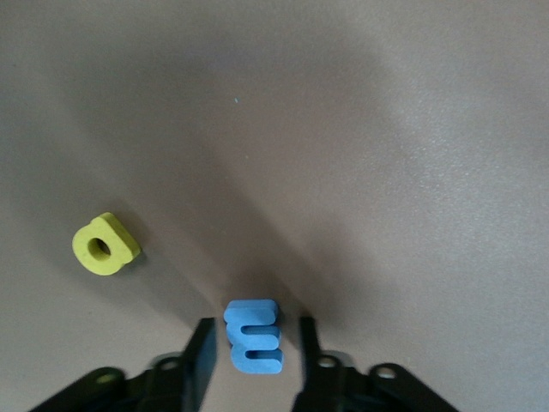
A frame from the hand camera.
Question: Tell me the distance from the camera to the point at (529, 144).
Answer: Approximately 0.119 metres

Question: Tell me the distance from the camera to the point at (40, 59).
Answer: Approximately 0.133 metres

Question: Tell me the distance from the camera to the point at (377, 166).
Answer: Approximately 0.128 metres

Question: Tell me the distance from the camera to the point at (282, 240).
Answer: Approximately 0.143 metres

Question: Tell me the distance from the camera to the point at (184, 360).
Answer: Approximately 0.123 metres

Question: Tell me the distance from the camera to the point at (187, 143).
Answer: Approximately 0.135 metres

